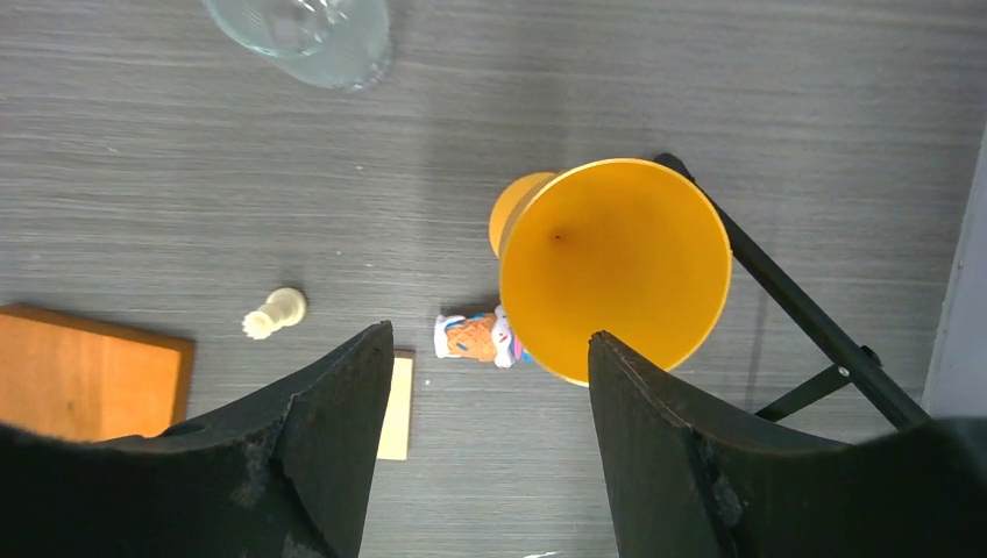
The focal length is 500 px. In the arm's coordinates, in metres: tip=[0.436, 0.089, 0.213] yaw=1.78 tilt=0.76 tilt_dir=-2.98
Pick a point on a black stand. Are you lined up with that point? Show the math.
Black stand: pixel (854, 369)
Where the gripper would land if it went straight down: (479, 269)
Offset right in the image ~ 0.169 m
Offset up in the image ~ -0.032 m
Image right, in the arm's axes = (cos(yaw), sin(yaw)) = (cos(1.78), sin(1.78)) = (-0.208, 0.978)
Image up, in the arm's axes = (-sin(yaw), cos(yaw)) = (-0.978, -0.208)
Move = offset right * image right + offset up * image up = 0.169 * (-0.208, 0.978) + (-0.032) * (-0.978, -0.208) = (-0.004, 0.172) m
Goal = tip + move = (0.436, 0.089) + (-0.004, 0.172) = (0.432, 0.261) m
Length of the move = sqrt((-0.004)**2 + 0.172**2) = 0.172 m
Lined up (within 0.02 m)? 0.172 >= 0.02, so no
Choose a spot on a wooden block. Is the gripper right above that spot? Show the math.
Wooden block: pixel (392, 450)
Where the gripper would land if it went straight down: (479, 269)
Offset right in the image ~ -0.060 m
Offset up in the image ~ -0.126 m
Image right, in the arm's axes = (cos(yaw), sin(yaw)) = (cos(1.78), sin(1.78)) = (-0.208, 0.978)
Image up, in the arm's axes = (-sin(yaw), cos(yaw)) = (-0.978, -0.208)
Move = offset right * image right + offset up * image up = -0.060 * (-0.208, 0.978) + (-0.126) * (-0.978, -0.208) = (0.136, -0.032) m
Goal = tip + move = (0.436, 0.089) + (0.136, -0.032) = (0.572, 0.057) m
Length of the move = sqrt(0.136**2 + (-0.032)**2) = 0.140 m
Lined up (within 0.02 m)? 0.140 >= 0.02, so no
